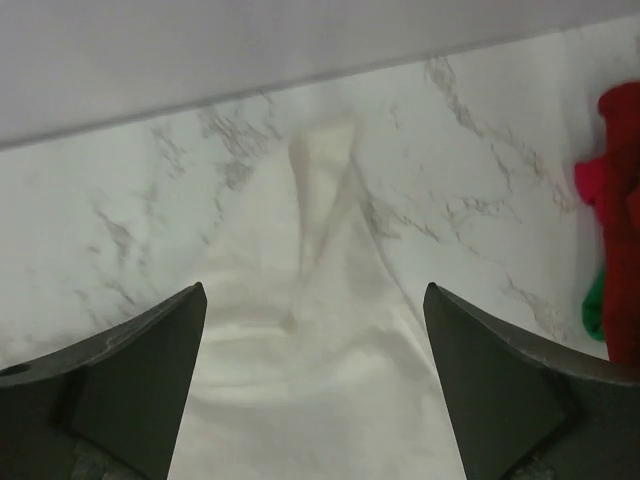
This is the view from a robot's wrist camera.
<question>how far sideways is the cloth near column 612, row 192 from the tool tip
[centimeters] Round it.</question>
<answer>Right: 19 cm</answer>
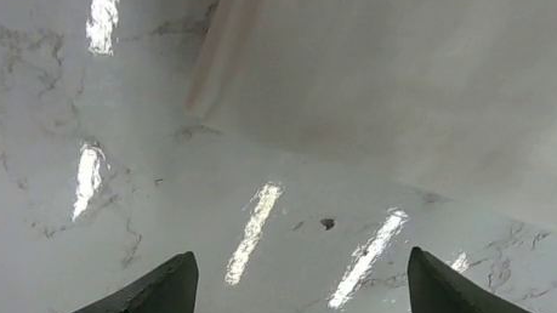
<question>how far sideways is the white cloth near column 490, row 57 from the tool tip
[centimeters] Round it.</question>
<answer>Right: 6 cm</answer>
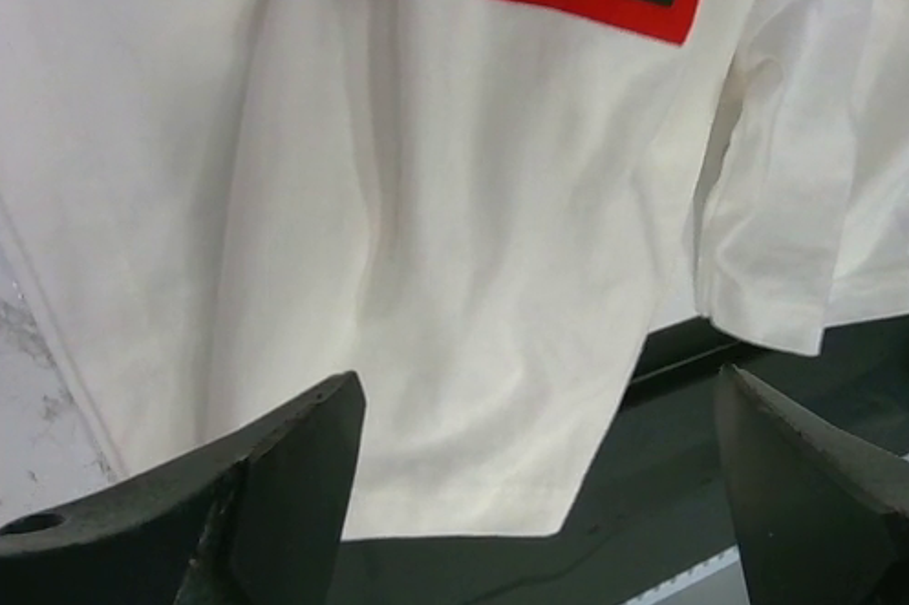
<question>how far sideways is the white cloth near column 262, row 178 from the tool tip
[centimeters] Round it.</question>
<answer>Left: 9 cm</answer>
